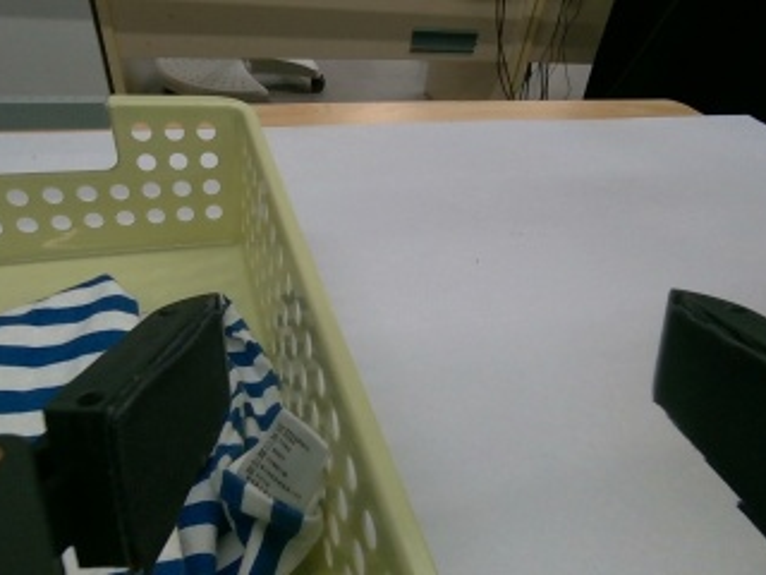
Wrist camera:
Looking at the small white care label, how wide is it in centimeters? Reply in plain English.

Approximately 2.4 centimetres.

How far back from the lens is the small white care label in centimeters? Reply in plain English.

It's about 15.8 centimetres away.

